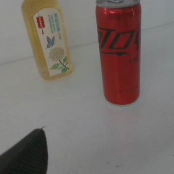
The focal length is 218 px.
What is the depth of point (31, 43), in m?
0.378
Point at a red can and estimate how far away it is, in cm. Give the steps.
Position in the image: (119, 54)
Endpoints: (99, 52), (140, 52)
Apparent size = 140 − 99 = 41 px
Actual size ≈ 5.4 cm
Depth = focal length × actual size ÷ apparent size = 218 × 5.4 ÷ 41 = 28.7 cm
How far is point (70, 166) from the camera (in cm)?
25.2
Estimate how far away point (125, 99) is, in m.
0.323
